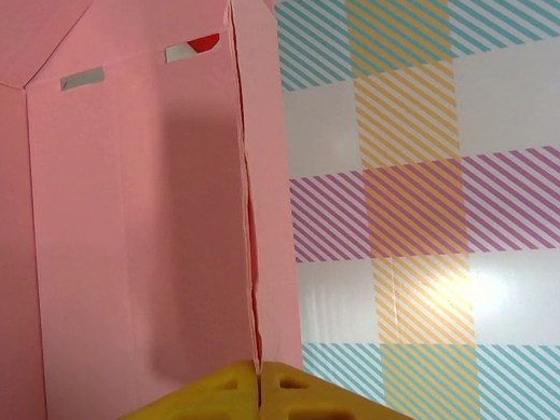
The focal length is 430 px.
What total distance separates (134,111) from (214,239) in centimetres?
5.1

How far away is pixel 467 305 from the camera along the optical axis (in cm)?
39.7

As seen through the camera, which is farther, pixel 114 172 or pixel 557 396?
pixel 557 396

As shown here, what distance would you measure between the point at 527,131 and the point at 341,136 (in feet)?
0.508

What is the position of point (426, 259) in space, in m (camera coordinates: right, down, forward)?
(0.137, 0.047, 0.403)

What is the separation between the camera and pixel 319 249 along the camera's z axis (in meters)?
0.433

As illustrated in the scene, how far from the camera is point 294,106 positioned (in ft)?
1.398

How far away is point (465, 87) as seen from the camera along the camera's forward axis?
0.380 m

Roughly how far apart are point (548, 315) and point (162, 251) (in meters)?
0.369

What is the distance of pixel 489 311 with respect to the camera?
0.391 metres

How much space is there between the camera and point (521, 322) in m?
0.383

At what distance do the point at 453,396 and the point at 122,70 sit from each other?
1.353ft

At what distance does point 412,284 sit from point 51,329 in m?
0.336

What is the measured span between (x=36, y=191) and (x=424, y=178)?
0.333 m

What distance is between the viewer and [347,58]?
1.336ft

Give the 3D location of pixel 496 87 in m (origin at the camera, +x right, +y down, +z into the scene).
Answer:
(0.183, -0.103, 0.372)

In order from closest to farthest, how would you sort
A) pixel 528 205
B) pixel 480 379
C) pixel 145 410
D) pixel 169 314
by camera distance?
pixel 145 410
pixel 169 314
pixel 528 205
pixel 480 379

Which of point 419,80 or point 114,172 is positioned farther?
point 419,80

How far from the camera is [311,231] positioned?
0.433 m

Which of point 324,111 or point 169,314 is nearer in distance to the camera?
point 169,314

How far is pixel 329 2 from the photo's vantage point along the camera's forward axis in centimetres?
40.7

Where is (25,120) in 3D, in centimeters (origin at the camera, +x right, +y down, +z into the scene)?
(-9.3, -3.3, 14.9)

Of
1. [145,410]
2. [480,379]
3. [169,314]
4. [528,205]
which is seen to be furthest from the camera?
[480,379]
